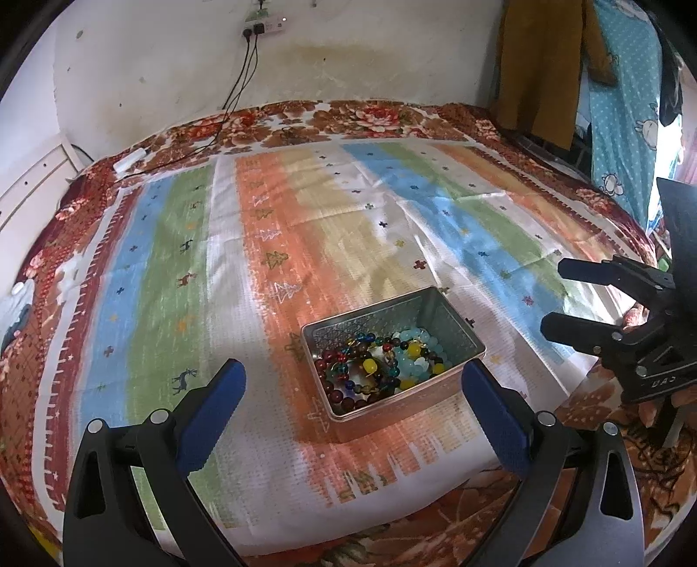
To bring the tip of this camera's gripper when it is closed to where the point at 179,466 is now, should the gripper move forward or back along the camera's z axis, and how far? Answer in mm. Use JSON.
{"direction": "back", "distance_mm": 79}

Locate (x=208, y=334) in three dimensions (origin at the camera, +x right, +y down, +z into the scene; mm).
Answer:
(-168, 54, 276)

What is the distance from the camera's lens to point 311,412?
0.230 m

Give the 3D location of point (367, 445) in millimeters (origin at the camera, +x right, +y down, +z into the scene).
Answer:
(13, 140, 210)

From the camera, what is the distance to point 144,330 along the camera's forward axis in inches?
10.56

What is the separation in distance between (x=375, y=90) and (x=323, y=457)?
1.281 m

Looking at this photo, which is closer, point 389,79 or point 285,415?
point 285,415

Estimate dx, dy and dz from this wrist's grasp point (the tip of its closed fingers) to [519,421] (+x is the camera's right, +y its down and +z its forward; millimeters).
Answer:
(52, 7, -66)

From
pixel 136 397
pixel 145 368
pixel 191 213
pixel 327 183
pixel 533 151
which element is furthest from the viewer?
pixel 533 151

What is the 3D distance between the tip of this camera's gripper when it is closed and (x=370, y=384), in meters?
0.129

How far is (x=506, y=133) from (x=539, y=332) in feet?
3.599

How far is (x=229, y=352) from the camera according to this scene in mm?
263

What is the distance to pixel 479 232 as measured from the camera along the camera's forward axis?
45.8 centimetres

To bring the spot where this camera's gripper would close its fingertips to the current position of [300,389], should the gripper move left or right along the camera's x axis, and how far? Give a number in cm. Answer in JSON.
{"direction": "left", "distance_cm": 5.1}

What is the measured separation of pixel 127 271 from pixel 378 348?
16.78 inches

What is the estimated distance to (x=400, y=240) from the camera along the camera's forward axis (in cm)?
41.9

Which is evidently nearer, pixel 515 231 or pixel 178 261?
pixel 178 261

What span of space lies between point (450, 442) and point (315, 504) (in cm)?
13.3

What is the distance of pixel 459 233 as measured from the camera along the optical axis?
449mm

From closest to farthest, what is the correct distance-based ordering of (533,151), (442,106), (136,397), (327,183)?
1. (136,397)
2. (327,183)
3. (533,151)
4. (442,106)

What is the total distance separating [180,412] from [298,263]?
1.039 ft

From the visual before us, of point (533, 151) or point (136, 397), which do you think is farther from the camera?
point (533, 151)

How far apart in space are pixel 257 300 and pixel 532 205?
0.706 m

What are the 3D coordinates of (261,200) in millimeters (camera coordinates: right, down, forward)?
(-185, -175, 495)

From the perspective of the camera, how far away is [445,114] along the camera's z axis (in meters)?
0.990

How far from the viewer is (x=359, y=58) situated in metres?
0.822

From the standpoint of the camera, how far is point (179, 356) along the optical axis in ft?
0.823
